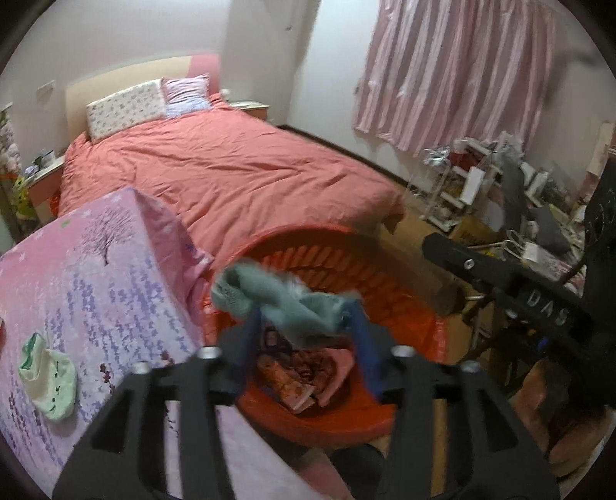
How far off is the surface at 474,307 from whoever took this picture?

1.05 m

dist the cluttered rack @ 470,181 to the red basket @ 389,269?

1.53 m

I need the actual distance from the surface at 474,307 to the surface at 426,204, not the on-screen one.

1.12 m

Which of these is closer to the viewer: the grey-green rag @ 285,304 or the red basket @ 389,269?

the grey-green rag

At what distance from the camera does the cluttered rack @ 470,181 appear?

1.32 m

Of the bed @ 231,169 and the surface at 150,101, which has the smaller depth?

the bed @ 231,169

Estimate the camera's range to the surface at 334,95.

2.23 m

